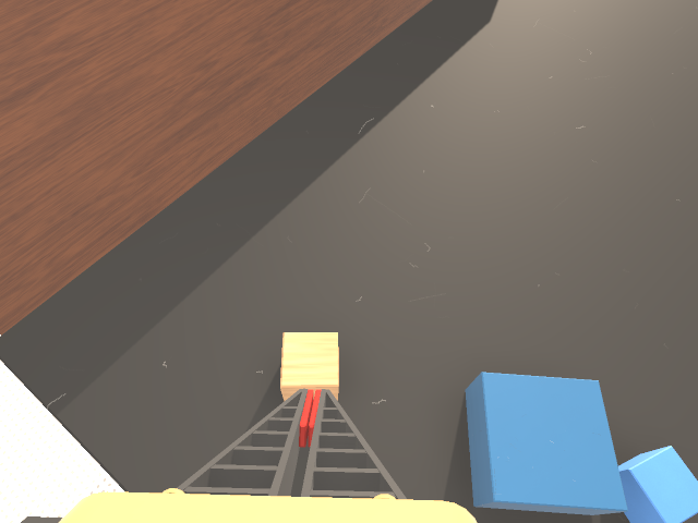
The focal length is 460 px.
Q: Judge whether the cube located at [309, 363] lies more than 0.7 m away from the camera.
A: no
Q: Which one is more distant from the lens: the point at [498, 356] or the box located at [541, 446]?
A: point at [498, 356]
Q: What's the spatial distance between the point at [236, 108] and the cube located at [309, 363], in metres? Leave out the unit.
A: 0.451
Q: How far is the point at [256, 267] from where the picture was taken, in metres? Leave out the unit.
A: 0.414
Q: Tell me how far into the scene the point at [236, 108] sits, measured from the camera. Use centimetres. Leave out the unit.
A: 64.8
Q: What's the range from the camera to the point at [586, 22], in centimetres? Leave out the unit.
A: 64.2
